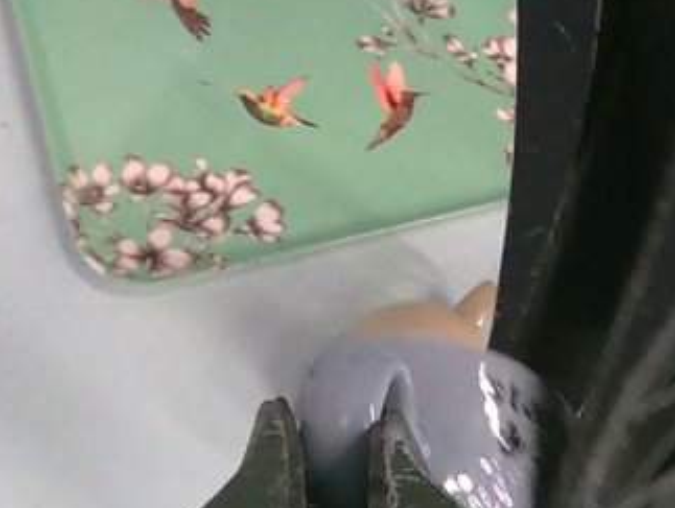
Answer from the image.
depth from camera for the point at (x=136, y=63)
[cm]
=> about 56.8 cm
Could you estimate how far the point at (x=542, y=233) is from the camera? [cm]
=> about 17.9 cm
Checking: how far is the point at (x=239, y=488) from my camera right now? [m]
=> about 0.100 m
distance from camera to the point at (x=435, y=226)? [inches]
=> about 23.0 in
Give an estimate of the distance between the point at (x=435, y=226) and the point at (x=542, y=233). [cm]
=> about 40.5 cm
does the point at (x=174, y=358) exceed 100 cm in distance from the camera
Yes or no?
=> no
